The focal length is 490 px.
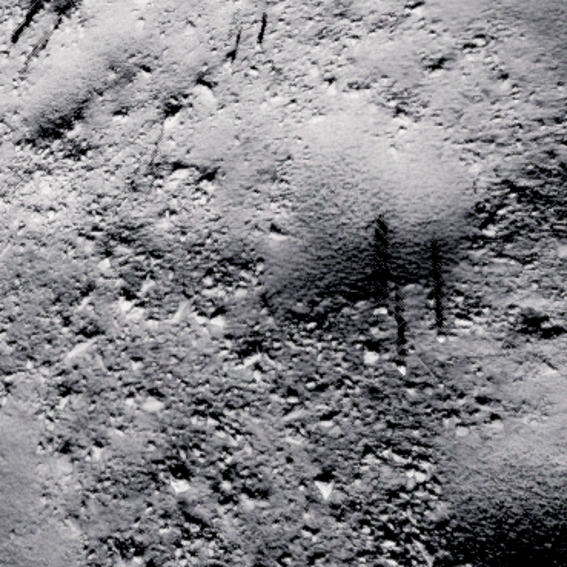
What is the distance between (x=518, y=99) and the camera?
2.06 m

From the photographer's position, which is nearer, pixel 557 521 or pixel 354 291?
pixel 557 521

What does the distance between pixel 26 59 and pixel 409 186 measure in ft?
9.33

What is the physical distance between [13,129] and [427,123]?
2701 mm

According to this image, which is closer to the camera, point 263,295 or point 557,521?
point 557,521

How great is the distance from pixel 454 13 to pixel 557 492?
2.01 metres

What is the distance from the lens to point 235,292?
2.38m

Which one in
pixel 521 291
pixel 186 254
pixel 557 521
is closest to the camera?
pixel 557 521

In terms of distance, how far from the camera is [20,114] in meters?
3.16

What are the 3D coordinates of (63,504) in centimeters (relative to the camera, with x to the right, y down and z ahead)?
(-98, 96, 236)

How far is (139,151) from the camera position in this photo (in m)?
2.75

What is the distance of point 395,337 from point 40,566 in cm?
181

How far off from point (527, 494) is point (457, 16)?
2.00 metres

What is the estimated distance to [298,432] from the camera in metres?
2.10

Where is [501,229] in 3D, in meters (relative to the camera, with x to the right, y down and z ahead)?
(0.90, -0.24, 2.04)

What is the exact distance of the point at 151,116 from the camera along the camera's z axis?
276 centimetres

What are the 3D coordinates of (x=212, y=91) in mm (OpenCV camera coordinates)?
(-400, -1093, 2628)

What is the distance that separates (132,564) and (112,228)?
1.58 m

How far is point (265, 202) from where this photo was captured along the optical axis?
243 cm

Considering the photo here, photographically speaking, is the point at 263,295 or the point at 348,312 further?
the point at 263,295

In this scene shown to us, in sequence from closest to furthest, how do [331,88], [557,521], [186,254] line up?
1. [557,521]
2. [331,88]
3. [186,254]

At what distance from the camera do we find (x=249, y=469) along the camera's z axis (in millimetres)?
2128

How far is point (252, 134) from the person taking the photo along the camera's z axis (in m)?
2.50
